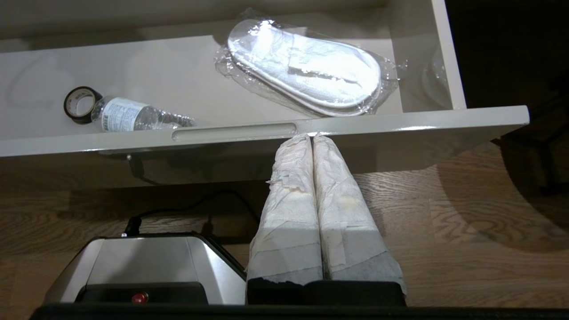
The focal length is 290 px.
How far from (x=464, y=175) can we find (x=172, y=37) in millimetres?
840

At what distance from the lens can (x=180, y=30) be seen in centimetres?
53.9

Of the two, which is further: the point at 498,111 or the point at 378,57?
the point at 378,57

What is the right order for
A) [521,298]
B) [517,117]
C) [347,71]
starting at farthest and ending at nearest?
[521,298], [347,71], [517,117]

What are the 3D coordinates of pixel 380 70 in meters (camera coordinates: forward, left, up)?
(0.446, -0.144, 0.141)

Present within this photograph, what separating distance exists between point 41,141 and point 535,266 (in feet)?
3.780

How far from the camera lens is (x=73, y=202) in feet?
2.849

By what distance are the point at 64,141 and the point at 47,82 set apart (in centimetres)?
35.7

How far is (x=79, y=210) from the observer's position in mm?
862

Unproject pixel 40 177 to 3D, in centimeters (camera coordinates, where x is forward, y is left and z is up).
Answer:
(36.7, 31.9, -2.1)

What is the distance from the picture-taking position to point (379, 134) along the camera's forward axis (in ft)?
0.903

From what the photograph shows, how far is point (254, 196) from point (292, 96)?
0.442 m

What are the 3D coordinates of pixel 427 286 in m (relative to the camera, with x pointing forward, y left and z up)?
(0.780, -0.382, -0.342)

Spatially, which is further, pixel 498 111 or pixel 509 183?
pixel 509 183

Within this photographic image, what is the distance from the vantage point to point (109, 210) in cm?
85.9

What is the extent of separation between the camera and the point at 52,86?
524mm

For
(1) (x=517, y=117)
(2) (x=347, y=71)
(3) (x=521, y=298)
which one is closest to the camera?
(1) (x=517, y=117)

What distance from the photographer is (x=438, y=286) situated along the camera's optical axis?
78.1cm

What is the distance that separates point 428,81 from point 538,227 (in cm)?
78.0

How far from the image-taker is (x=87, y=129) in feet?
1.639

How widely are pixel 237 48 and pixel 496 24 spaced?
927 mm

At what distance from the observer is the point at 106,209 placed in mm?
860

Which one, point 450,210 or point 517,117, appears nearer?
point 517,117
